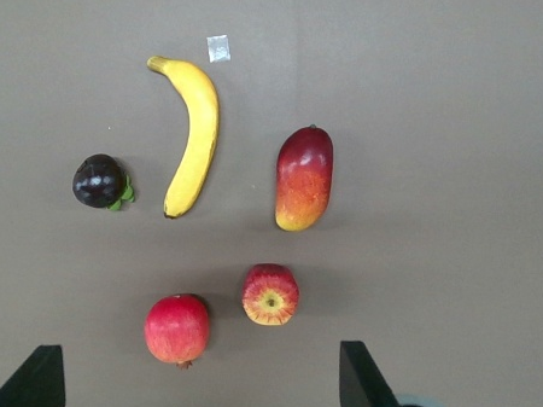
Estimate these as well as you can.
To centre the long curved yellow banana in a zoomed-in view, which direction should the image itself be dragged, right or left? right
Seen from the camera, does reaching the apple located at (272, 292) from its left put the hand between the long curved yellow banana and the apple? yes
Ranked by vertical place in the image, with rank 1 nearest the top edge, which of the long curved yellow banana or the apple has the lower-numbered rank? the long curved yellow banana
